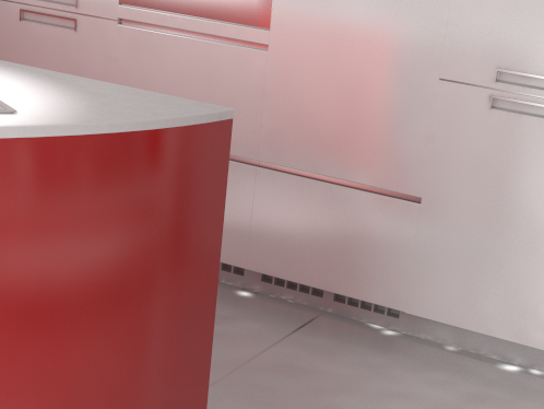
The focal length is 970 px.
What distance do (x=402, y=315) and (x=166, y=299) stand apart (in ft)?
4.89

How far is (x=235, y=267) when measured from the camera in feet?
11.5

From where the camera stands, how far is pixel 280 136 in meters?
3.25

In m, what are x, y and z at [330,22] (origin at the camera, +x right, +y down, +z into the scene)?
(0.19, -0.58, 3.09)

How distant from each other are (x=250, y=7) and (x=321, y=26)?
27 centimetres

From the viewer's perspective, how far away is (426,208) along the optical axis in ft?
9.98

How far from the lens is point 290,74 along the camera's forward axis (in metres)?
3.19

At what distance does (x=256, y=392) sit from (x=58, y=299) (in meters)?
1.13

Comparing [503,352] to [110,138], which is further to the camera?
[503,352]

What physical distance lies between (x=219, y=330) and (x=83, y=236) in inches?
57.8

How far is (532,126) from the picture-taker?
283cm

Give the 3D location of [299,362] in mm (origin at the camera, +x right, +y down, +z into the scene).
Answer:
(84, 475, 2915)

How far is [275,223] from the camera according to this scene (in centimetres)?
332

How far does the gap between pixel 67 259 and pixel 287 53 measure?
1.67 meters

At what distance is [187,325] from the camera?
76.5 inches

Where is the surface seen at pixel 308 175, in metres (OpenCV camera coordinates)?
(0.12, -0.10, 3.24)

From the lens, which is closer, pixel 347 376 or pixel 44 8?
pixel 347 376

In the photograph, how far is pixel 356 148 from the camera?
3122 millimetres

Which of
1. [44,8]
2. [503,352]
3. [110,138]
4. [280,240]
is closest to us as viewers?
[110,138]

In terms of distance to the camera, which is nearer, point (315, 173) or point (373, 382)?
point (373, 382)

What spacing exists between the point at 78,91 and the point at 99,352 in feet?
1.64

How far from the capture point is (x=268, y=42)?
3.21m

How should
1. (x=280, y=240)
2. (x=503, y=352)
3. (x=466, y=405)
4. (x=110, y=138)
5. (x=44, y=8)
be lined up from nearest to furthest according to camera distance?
(x=110, y=138) → (x=466, y=405) → (x=503, y=352) → (x=280, y=240) → (x=44, y=8)
